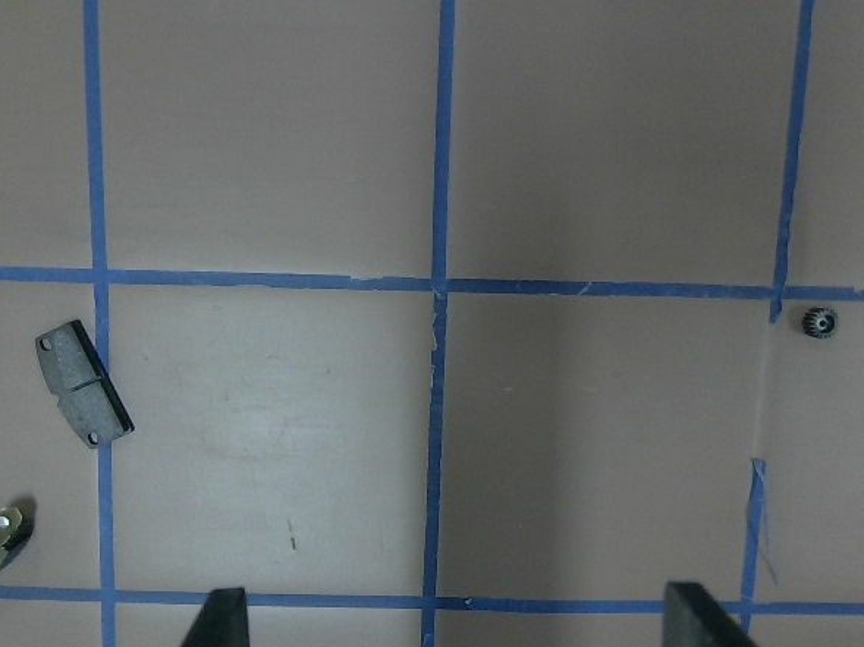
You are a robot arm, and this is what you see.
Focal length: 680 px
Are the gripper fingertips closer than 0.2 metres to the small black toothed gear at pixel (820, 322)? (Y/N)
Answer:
N.
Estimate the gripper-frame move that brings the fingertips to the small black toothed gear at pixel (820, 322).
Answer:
Right: 0.286 metres / up: 0.044 metres / forward: 0.333 metres.
